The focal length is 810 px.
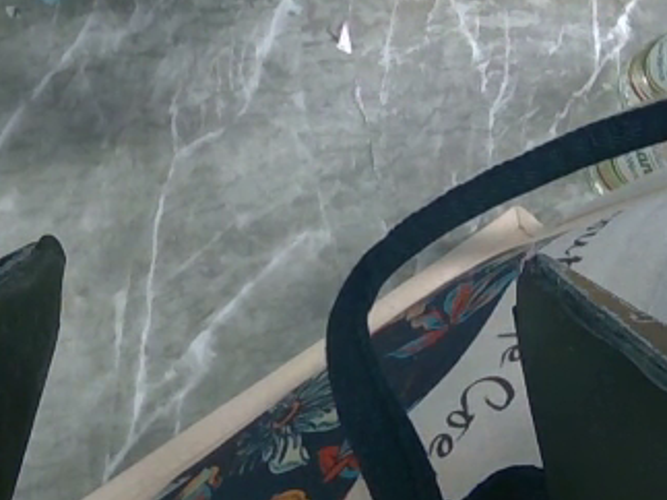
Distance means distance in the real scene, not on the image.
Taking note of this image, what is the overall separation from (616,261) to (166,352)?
8.57 inches

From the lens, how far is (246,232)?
0.403 m

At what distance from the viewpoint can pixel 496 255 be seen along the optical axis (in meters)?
0.418

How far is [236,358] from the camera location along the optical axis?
39.1 cm

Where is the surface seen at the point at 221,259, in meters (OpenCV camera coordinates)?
(-0.054, 0.004, 0.395)

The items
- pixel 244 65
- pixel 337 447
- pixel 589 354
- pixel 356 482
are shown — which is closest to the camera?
pixel 589 354

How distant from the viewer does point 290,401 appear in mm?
327

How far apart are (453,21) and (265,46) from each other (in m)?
0.132

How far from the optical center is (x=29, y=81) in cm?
36.3

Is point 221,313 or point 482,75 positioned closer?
point 221,313

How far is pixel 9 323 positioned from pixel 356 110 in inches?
13.29

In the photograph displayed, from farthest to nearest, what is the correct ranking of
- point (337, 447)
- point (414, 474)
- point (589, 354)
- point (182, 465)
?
point (182, 465), point (337, 447), point (414, 474), point (589, 354)

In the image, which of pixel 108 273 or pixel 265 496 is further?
pixel 108 273

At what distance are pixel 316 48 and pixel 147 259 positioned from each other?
0.152m

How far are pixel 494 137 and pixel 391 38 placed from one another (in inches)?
3.47

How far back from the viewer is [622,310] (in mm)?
114

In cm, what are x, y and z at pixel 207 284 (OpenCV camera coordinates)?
(-6.0, 1.6, 39.0)

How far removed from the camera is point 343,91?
444 mm

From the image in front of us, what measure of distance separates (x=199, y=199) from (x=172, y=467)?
0.124 metres

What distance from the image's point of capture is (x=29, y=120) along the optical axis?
360 mm

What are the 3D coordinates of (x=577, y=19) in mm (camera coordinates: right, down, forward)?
(167, -157, 542)

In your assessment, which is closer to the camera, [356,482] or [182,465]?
[356,482]

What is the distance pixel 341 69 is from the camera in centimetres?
44.5
